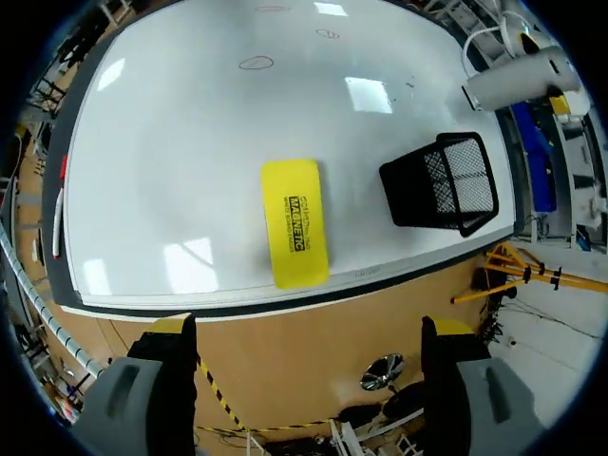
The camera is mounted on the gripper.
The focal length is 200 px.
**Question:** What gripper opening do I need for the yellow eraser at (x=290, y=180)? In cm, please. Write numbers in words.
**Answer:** Five centimetres.

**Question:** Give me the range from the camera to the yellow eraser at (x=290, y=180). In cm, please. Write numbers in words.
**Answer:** Sixteen centimetres.

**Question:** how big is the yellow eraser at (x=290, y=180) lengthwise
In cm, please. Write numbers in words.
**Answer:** Eleven centimetres.

